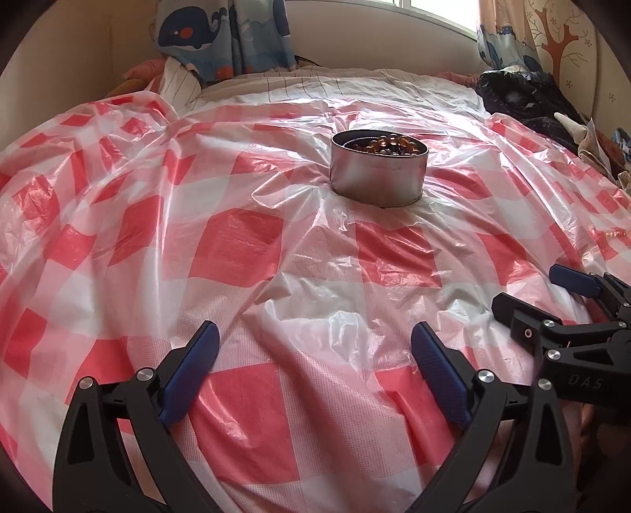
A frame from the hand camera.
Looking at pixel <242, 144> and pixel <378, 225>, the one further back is pixel <242, 144>.
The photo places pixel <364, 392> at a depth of 8.4 cm.
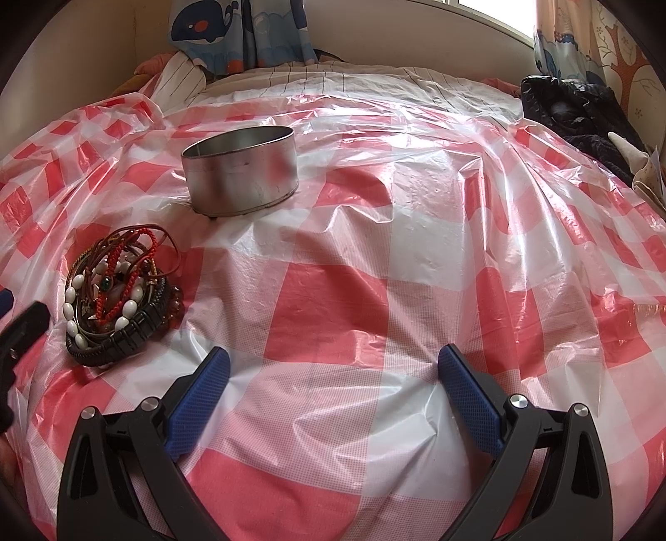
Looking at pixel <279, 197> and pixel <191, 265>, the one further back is pixel <279, 197>.
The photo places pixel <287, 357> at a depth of 11.0 cm.
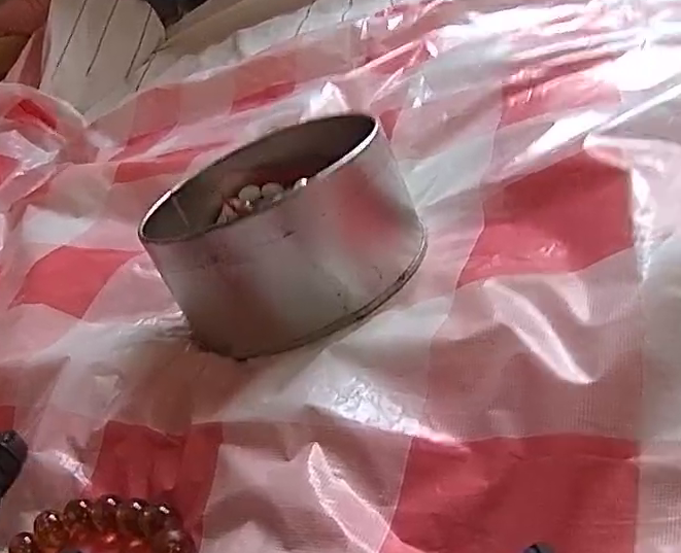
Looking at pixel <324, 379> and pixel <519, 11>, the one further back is pixel <519, 11>.
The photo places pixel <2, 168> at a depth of 57.2 cm.
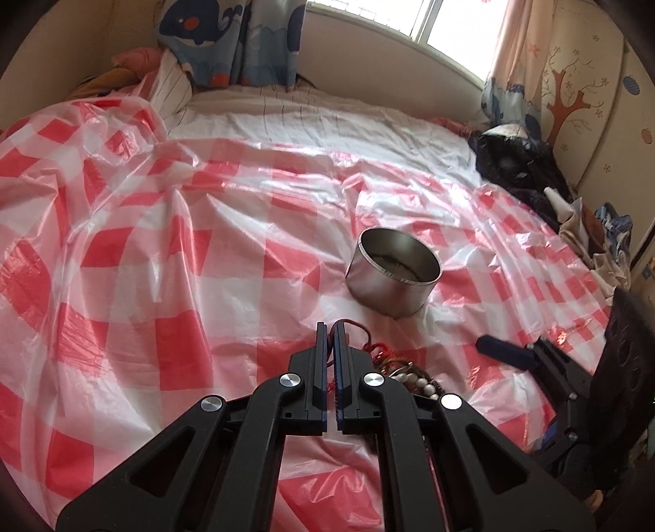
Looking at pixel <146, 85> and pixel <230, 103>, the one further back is pixel <230, 103>.
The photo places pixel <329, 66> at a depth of 80.9 cm.
